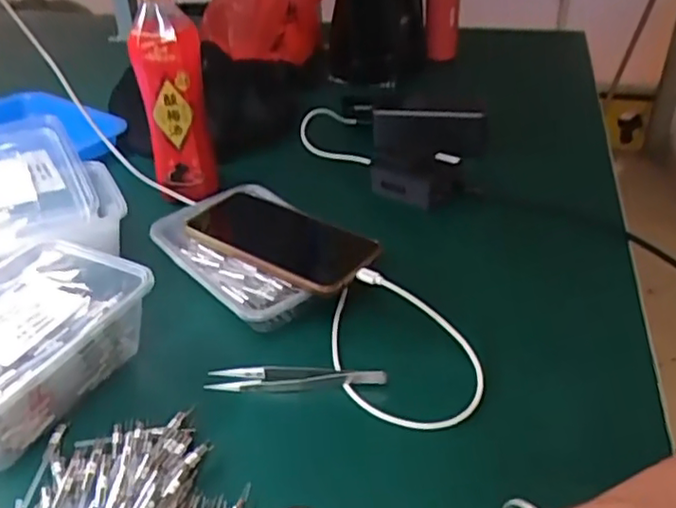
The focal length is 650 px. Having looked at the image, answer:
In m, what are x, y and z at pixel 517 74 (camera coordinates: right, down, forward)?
(0.336, -0.336, 1.217)

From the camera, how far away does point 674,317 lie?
1.59 metres

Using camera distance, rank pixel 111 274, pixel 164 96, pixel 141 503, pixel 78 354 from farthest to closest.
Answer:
pixel 164 96, pixel 111 274, pixel 78 354, pixel 141 503

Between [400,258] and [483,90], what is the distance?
23.88 inches

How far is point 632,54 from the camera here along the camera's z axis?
2.44 metres

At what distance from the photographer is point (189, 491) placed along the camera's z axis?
15.38 inches

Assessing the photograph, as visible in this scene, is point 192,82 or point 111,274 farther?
point 192,82

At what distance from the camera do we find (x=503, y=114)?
106.4 centimetres

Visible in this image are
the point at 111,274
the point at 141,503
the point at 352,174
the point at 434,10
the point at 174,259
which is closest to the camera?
the point at 141,503

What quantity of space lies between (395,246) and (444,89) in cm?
51.0

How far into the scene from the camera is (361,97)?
89.5 centimetres

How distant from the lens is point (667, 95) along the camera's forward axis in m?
2.37

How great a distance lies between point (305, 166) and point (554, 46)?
28.85 inches

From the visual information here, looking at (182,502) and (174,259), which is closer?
(182,502)

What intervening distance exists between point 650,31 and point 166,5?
2.23m

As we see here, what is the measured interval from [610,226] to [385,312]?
29.5 centimetres

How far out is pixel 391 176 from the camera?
667mm

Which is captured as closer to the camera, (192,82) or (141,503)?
(141,503)

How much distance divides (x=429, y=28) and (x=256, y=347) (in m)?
0.72

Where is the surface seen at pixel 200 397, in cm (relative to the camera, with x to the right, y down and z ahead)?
(-9.8, 10.2, 46.1)

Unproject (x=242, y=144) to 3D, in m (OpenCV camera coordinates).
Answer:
(-0.115, -0.132, 0.783)

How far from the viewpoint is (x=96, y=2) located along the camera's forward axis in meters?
2.61

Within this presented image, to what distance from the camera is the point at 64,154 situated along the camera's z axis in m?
0.62
